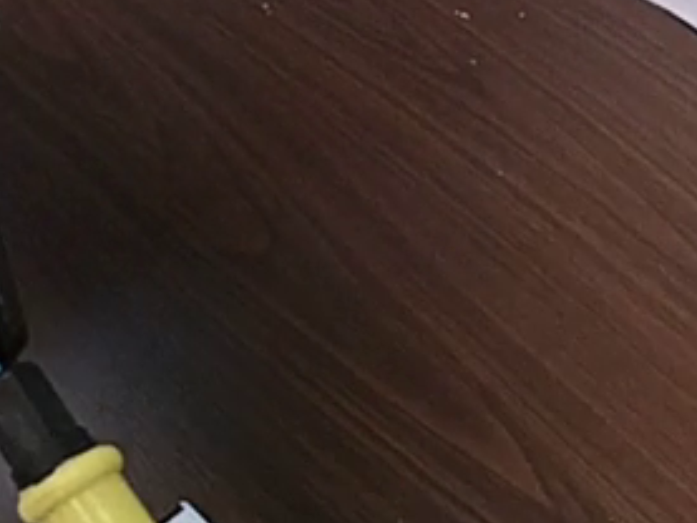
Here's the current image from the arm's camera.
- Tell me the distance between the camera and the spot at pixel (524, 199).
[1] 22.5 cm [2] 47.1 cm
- 2
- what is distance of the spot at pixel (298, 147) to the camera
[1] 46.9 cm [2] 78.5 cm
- 1
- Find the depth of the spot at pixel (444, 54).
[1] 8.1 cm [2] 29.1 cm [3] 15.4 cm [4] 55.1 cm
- 4
